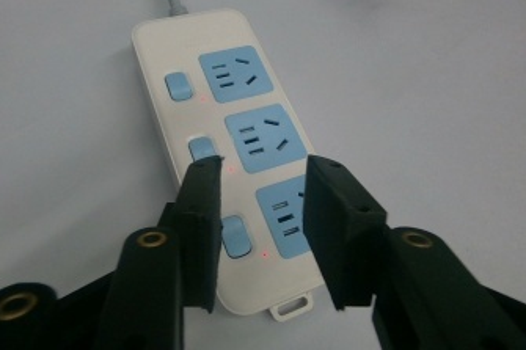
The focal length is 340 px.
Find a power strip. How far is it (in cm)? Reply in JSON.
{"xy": [223, 113], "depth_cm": 17.6}
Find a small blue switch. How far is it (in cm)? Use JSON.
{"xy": [236, 236], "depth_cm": 15.0}
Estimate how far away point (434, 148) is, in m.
0.223
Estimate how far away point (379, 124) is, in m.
0.225
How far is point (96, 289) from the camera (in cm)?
6.6
